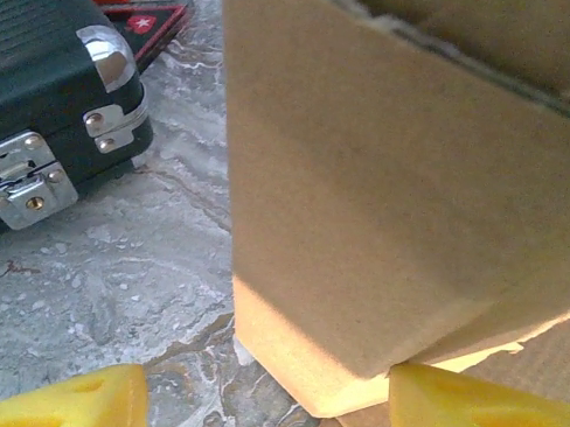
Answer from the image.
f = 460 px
* **camera-nearest of the spot at (160,35) and the spot at (63,14):** the spot at (63,14)
* **estimated depth of the spot at (269,172):** 7 cm
* **the spot at (404,421) observed depth:** 9 cm
* **distance from camera to the spot at (124,375):** 8 cm
